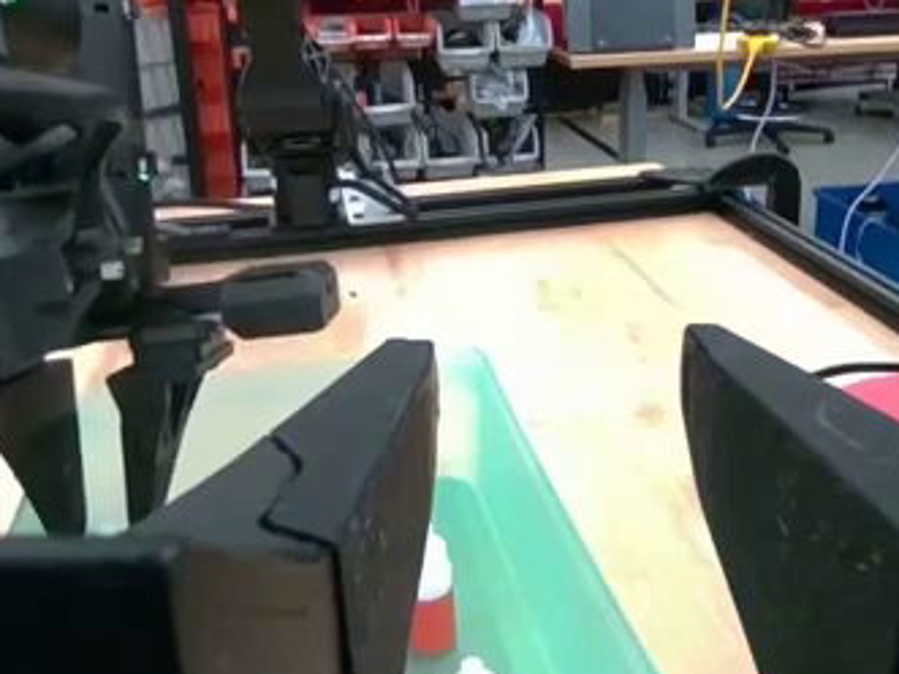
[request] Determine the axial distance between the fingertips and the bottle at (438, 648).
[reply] 14.5 cm
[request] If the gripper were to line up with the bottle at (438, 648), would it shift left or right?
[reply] Left
